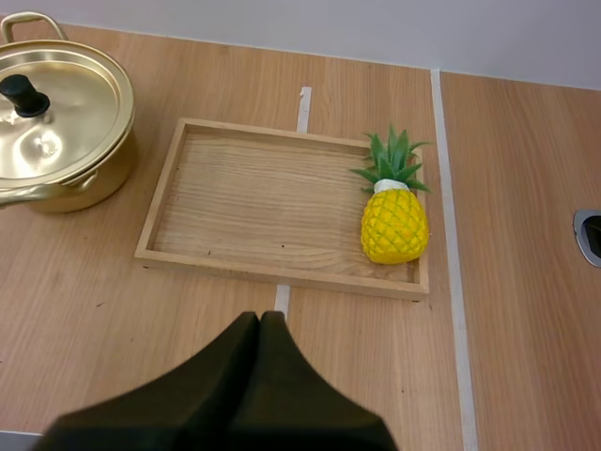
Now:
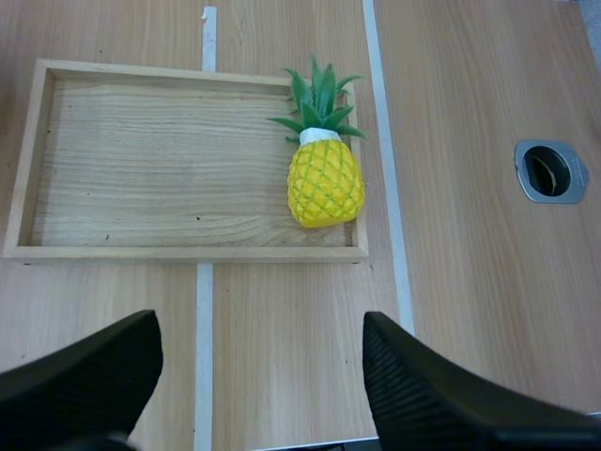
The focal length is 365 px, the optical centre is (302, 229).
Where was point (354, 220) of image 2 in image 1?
[417, 260]
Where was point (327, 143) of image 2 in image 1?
[398, 191]
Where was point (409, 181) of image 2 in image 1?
[469, 235]
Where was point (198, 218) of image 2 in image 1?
[283, 246]
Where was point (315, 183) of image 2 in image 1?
[387, 222]
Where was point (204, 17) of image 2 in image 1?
[301, 94]
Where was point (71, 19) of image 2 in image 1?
[204, 92]
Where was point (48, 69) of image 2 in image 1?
[185, 125]
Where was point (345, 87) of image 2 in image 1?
[414, 151]
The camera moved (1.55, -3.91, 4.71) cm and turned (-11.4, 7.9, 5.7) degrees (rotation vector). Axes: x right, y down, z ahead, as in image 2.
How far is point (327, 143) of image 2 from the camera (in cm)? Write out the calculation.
Same point in image 1: (398, 191)
Lens distortion: small
Without the rotation = (398, 191) rotated by (11.4, -7.9, -5.7) degrees = (341, 110)
Parallax in y = 110 - 143 = -33 px
Pixels from centre = 110 - 229 = -119 px
Depth = (focal length × move down - pixels from centre × move ahead) / parallax = (365 × (-3.91) - (-119) × 4.71) / (-33) = (-1427.15 - (-560.49)) / (-33) = -866.66 / (-33) = 26.3 cm
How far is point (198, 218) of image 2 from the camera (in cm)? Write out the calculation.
Same point in image 1: (283, 246)
Lens distortion: small
Without the rotation = (283, 246) rotated by (11.4, -7.9, -5.7) degrees = (229, 177)
Parallax in y = 177 - 218 = -41 px
Pixels from centre = 177 - 229 = -52 px
Depth = (focal length × move down - pixels from centre × move ahead) / parallax = (365 × (-3.91) - (-52) × 4.71) / (-41) = (-1427.15 - (-244.92)) / (-41) = -1182.23 / (-41) = 28.8 cm
